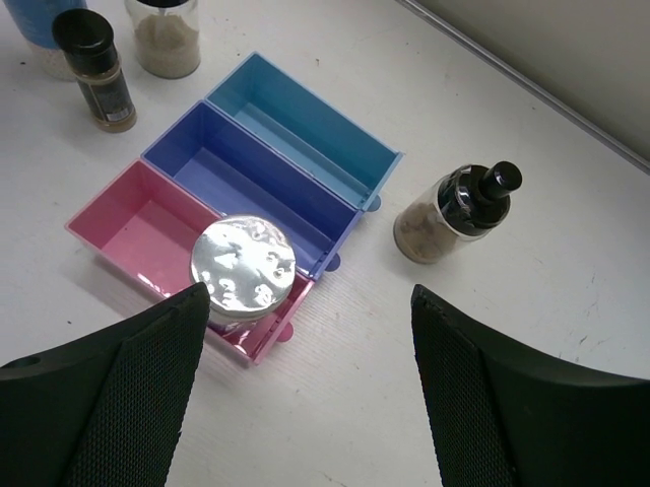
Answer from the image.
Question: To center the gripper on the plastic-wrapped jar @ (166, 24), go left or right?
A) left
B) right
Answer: A

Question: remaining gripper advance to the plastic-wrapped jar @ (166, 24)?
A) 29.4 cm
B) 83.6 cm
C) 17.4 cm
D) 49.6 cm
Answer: A

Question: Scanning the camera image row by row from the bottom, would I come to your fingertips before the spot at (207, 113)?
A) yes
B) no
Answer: A

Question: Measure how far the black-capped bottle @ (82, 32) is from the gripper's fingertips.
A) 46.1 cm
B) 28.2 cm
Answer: B

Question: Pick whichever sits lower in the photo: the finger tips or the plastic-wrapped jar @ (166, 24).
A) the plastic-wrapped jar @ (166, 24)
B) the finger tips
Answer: B

